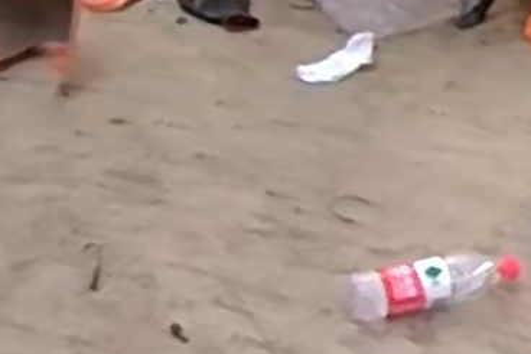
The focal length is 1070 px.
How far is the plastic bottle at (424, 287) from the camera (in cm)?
129.9
